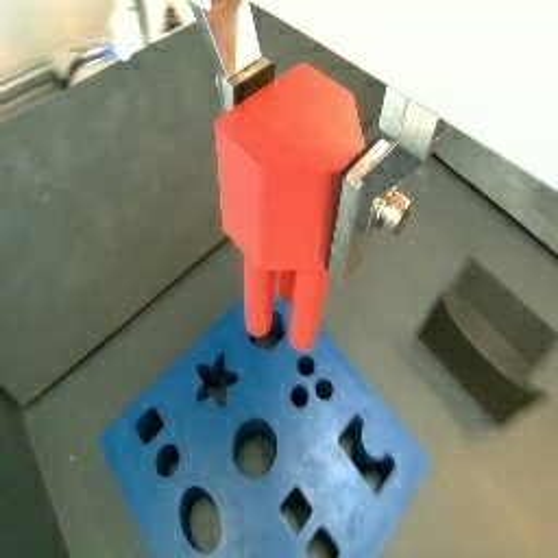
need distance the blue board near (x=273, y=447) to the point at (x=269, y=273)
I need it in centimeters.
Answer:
About 24 centimeters
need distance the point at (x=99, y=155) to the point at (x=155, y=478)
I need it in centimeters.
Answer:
About 28 centimeters
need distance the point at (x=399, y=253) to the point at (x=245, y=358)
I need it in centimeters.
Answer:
About 26 centimeters
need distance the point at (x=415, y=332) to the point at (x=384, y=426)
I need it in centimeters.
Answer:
About 14 centimeters
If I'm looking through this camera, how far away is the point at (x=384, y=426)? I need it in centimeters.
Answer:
About 34 centimeters
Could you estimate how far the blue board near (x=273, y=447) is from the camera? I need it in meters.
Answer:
About 0.36 meters
